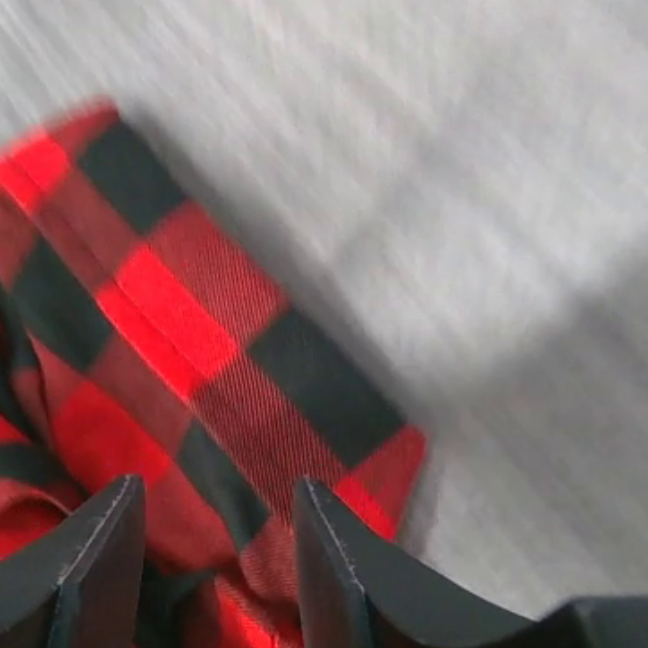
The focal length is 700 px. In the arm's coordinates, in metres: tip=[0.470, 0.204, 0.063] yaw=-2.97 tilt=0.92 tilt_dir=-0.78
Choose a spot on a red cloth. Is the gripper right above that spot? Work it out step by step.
Red cloth: pixel (76, 337)
Spot straight below the gripper: (270, 473)
Gap right in the picture ≈ -0.078 m
Gap up in the picture ≈ 0.028 m
Picture right, in the arm's axes = (cos(yaw), sin(yaw)) = (cos(-2.97), sin(-2.97)) = (-0.985, -0.171)
Picture up, in the arm's axes = (-sin(yaw), cos(yaw)) = (0.171, -0.985)
Move = gap right * picture right + gap up * picture up = -0.078 * (-0.985, -0.171) + 0.028 * (0.171, -0.985) = (0.082, -0.014) m
Goal = tip + move = (0.470, 0.204) + (0.082, -0.014) = (0.552, 0.190) m
Distance to move = sqrt(0.082^2 + (-0.014)^2) = 0.083 m
Lined up (within 0.02 m)? 0.083 >= 0.02, so no
